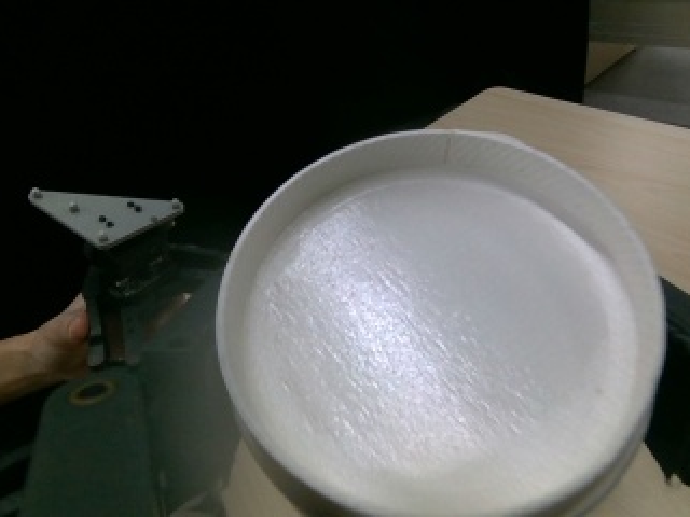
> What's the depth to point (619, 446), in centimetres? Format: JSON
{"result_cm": 6.0}
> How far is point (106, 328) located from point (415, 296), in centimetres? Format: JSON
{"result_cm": 30.4}
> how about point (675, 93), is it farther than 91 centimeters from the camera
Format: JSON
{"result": true}
